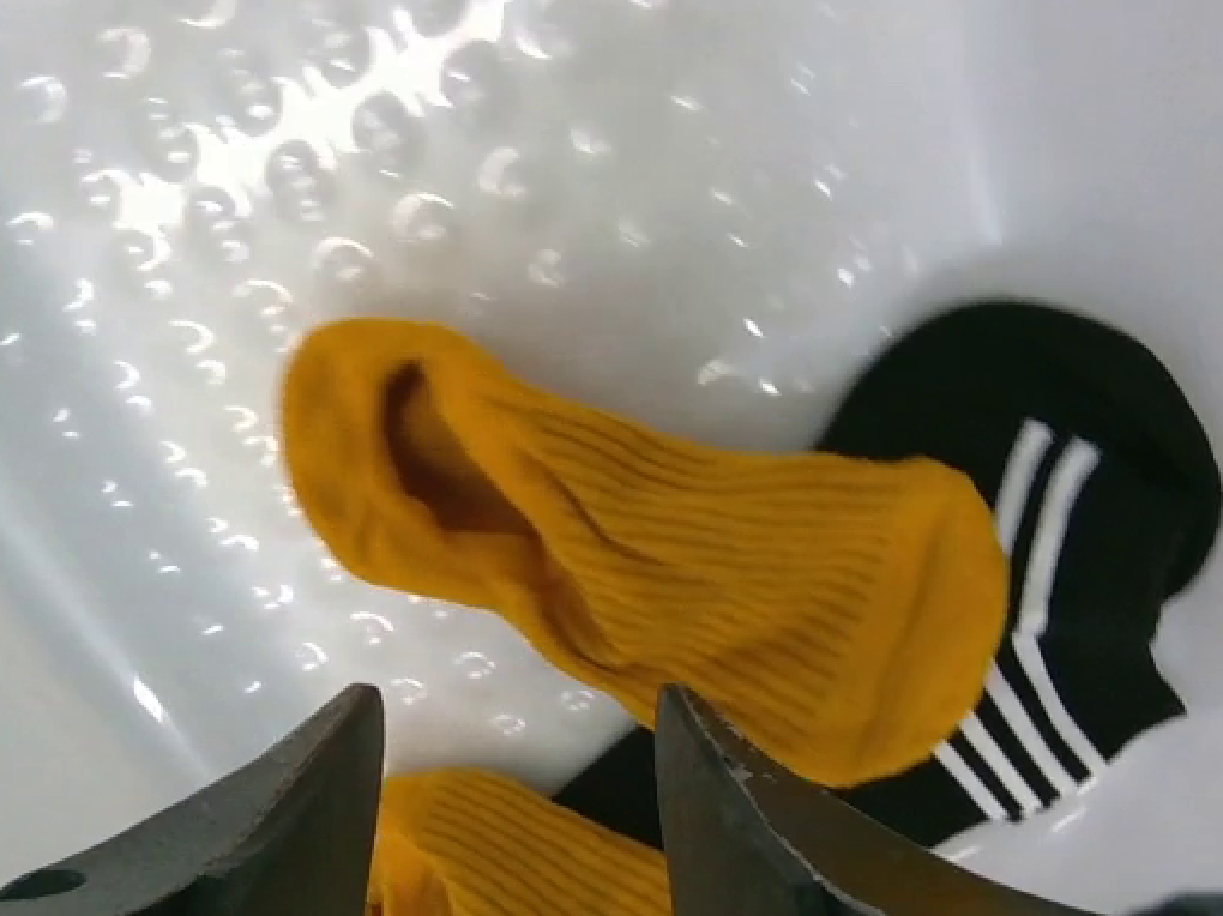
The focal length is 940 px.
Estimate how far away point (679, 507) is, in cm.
17.3
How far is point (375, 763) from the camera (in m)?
0.137
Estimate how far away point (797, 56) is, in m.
0.156
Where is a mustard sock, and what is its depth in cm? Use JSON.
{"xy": [821, 591], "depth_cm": 17.7}
